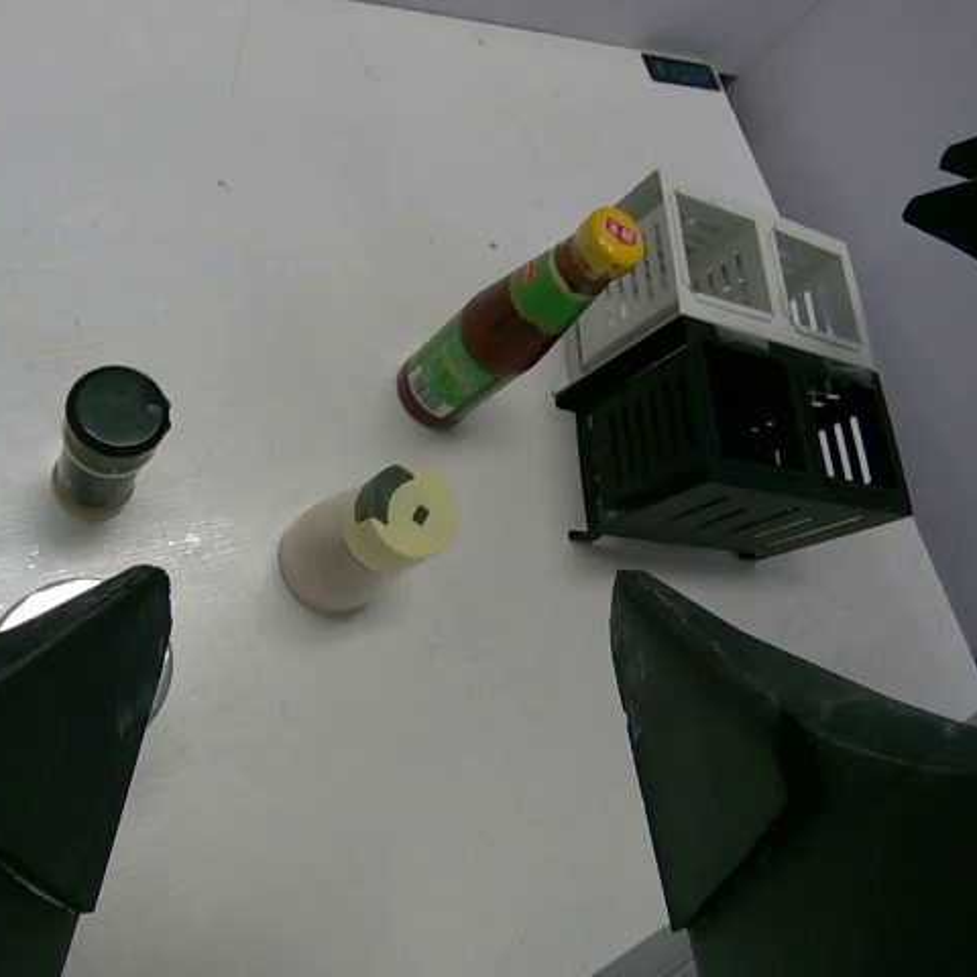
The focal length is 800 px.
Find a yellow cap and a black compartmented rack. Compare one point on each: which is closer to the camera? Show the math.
Yellow cap: pixel (399, 520), depth ≈ 37.4 cm
Black compartmented rack: pixel (695, 428), depth ≈ 46.8 cm
Depths: 37.4 < 46.8
Answer: yellow cap
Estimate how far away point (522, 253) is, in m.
0.619
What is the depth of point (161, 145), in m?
0.499
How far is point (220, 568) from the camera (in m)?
0.436
